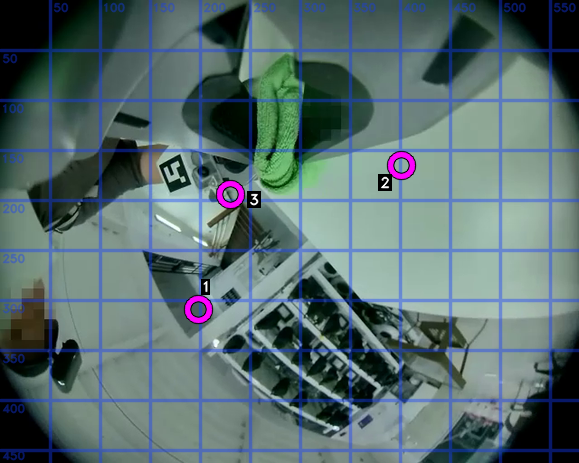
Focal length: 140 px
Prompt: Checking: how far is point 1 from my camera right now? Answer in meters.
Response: About 4.87 metres

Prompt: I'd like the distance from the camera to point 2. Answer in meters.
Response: About 0.12 metres

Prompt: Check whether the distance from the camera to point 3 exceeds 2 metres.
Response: Yes

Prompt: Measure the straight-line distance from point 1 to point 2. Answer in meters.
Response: About 7.04 metres

